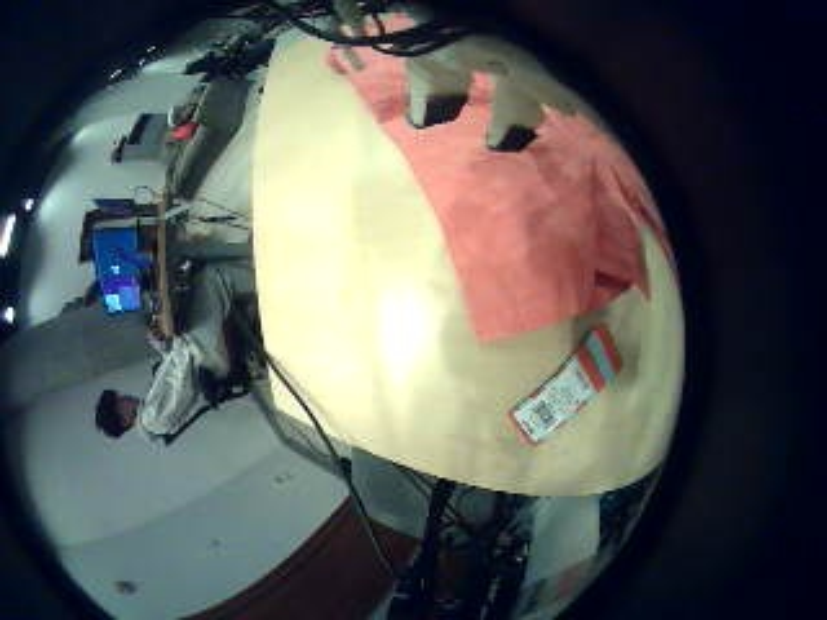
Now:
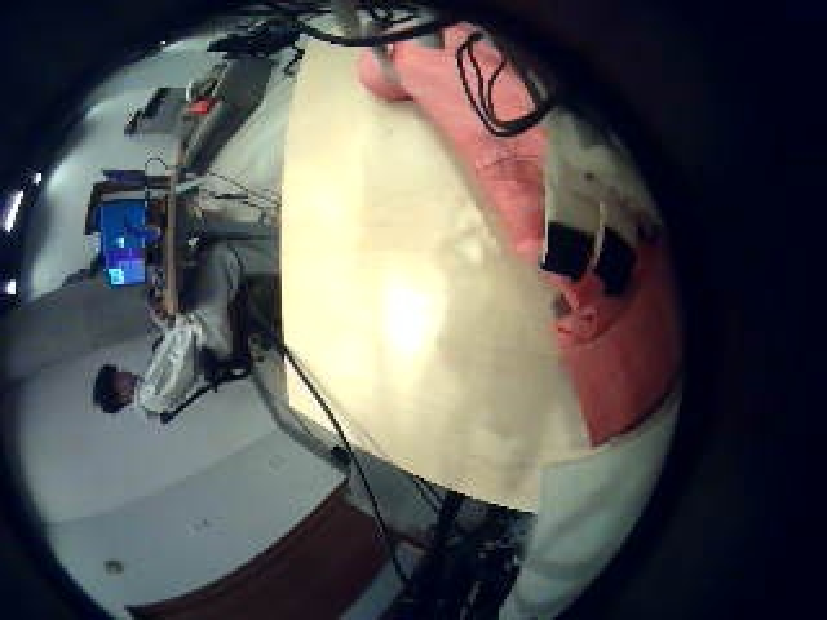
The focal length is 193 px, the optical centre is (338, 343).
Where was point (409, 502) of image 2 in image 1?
[412, 505]
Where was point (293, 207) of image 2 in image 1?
[264, 225]
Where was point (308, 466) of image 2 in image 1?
[315, 480]
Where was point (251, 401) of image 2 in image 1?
[253, 419]
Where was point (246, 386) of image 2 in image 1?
[247, 404]
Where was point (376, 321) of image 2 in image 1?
[339, 318]
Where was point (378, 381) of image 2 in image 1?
[348, 374]
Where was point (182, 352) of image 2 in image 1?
[180, 373]
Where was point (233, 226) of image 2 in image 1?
[223, 248]
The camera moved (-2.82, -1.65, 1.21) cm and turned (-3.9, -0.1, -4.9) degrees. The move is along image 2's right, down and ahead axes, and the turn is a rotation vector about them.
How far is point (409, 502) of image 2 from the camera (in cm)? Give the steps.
In image 1: (412, 505)
Lens distortion: too large to triangulate
Estimated depth ≈ 37.1 cm
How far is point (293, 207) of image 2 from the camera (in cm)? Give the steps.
In image 1: (264, 225)
Lens distortion: too large to triangulate
Estimated depth ≈ 18.7 cm
